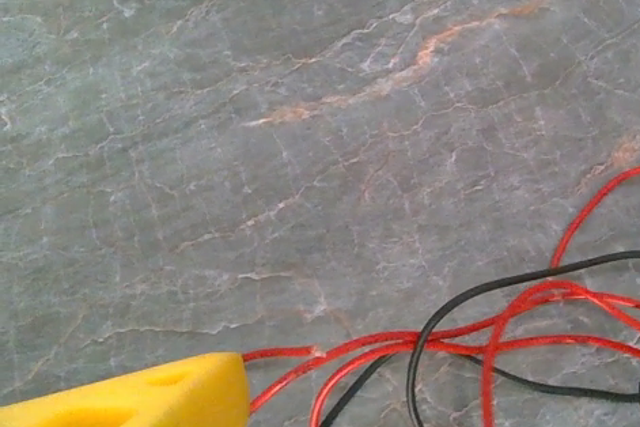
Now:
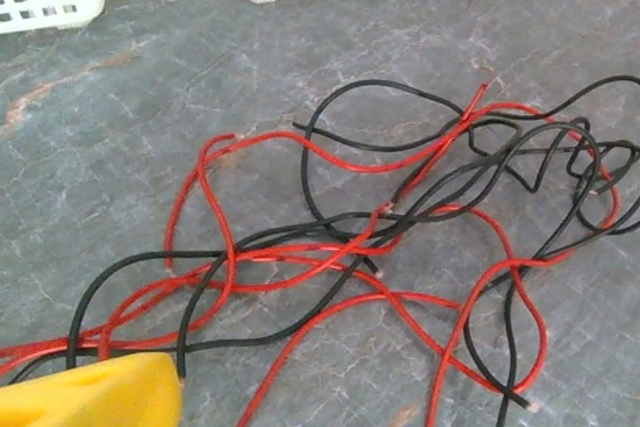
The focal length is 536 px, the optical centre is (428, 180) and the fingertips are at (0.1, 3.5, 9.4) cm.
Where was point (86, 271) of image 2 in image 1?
[461, 249]
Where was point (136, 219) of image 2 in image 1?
[516, 205]
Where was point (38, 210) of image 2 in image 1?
[430, 166]
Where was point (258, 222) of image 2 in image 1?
out of view
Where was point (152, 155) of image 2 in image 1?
[543, 133]
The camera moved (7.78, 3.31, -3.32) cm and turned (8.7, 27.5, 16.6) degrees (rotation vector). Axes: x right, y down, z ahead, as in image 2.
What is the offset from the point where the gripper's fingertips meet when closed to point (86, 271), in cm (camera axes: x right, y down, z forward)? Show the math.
Same point in image 1: (461, 249)
Lens distortion: small
Corrected for the turn = (461, 249) rotated by (-8.7, -27.5, -16.6) degrees = (225, 370)
Disparity in x = 225 - 86 = 139 px
Pixels from centre = 225 - 428 = -203 px
Depth = (focal length * move right - pixels from centre * move ahead) / disparity = (536 * 7.78 - (-203) * (-3.32)) / 139 = (4170.08 - 673.96) / 139 = 3496.12 / 139 = 25.2 cm
Right of the camera ≈ -16.3 cm
Down from the camera ≈ 4.3 cm
From the fingertips = (right, down, depth) - fingertips = (-16.3, 4.3, 25.2) - (0.1, 3.5, 9.4) = (-16.4, 0.8, 15.8) cm
If I closed now, would that point be between the fingertips? no
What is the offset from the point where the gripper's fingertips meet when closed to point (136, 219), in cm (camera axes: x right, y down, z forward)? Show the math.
Same point in image 1: (516, 205)
Lens distortion: small
Corrected for the turn = (516, 205) rotated by (-8.7, -27.5, -16.6) degrees = (271, 302)
Disparity in x = 271 - 136 = 135 px
Pixels from centre = 271 - 428 = -157 px
Depth = (focal length * move right - pixels from centre * move ahead) / disparity = (536 * 7.78 - (-157) * (-3.32)) / 135 = (4170.08 - 521.24) / 135 = 3648.84 / 135 = 27.0 cm
Right of the camera = (x - centre x) * depth / focal length = (136 - 428) * 27.0 / 536 = -14.7 cm
Down from the camera = (y - centre y) * depth / focal length = (219 - 180) * 27.0 / 536 = 2.0 cm
From the fingertips = (right, down, depth) - fingertips = (-14.7, 2.0, 27.0) - (0.1, 3.5, 9.4) = (-14.8, -1.5, 17.6) cm
If I closed now, would that point be between the fingertips? no
